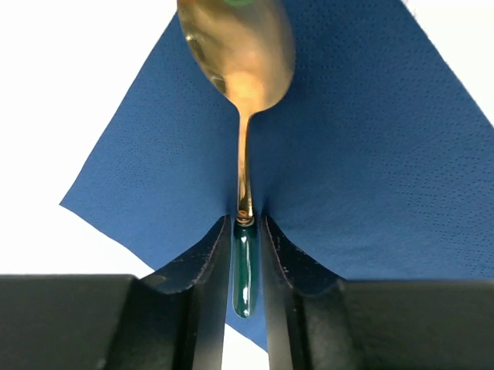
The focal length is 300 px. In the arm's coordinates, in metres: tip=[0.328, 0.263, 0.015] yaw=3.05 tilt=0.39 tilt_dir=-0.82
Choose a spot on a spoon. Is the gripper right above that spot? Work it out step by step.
Spoon: at (244, 154)
Where the gripper would land: (245, 224)
Gap right in the picture ~ 0.001 m
Gap up in the picture ~ 0.042 m
Picture right, in the arm's axes = (cos(yaw), sin(yaw)) = (cos(3.05), sin(3.05)) = (-0.996, 0.091)
Picture up, in the arm's axes = (-sin(yaw), cos(yaw)) = (-0.091, -0.996)
Move = gap right * picture right + gap up * picture up = 0.001 * (-0.996, 0.091) + 0.042 * (-0.091, -0.996) = (-0.005, -0.042) m
Target = tip + move = (0.328, 0.263) + (-0.005, -0.042) = (0.323, 0.221) m
Length of the move = sqrt((-0.005)**2 + (-0.042)**2) = 0.042 m
Lined up (within 0.02 m)? 0.042 >= 0.02, so no
